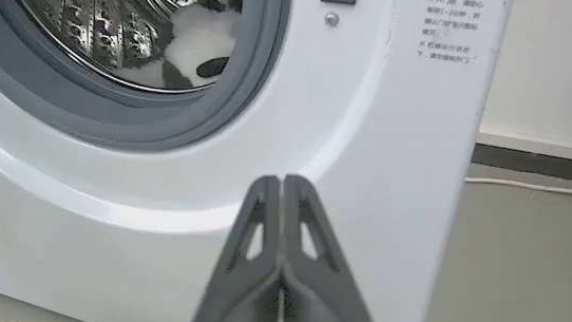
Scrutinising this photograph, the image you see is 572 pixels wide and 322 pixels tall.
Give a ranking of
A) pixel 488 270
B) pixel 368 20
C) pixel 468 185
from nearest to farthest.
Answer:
pixel 368 20, pixel 488 270, pixel 468 185

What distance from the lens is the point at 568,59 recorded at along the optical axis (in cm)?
79.3

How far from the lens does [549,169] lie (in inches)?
34.75

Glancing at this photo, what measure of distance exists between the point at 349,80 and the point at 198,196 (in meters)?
0.187

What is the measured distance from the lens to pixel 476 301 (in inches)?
28.19

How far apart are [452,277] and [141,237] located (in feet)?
1.529

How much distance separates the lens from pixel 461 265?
76.6 cm

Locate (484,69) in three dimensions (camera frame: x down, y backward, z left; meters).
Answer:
(-0.056, -0.324, -0.123)

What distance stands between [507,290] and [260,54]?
54.7 centimetres

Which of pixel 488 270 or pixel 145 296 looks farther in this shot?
pixel 488 270

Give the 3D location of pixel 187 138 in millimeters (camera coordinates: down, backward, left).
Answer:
(-19, -450, 86)

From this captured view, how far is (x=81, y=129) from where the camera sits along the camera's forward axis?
49.0cm

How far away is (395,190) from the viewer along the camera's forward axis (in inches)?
15.29

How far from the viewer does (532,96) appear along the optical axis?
837mm

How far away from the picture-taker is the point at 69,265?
57.9 centimetres

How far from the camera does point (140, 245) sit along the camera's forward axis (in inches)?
20.24

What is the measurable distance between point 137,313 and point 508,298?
0.507 m

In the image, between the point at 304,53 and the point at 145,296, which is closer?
the point at 304,53

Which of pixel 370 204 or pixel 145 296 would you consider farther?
pixel 145 296

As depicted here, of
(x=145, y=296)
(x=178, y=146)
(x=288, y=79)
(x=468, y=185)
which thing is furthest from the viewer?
(x=468, y=185)

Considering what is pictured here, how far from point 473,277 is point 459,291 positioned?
0.035m

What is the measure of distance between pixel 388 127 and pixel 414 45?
59mm

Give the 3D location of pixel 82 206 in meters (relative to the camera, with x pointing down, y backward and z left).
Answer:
(0.047, -0.524, 0.209)
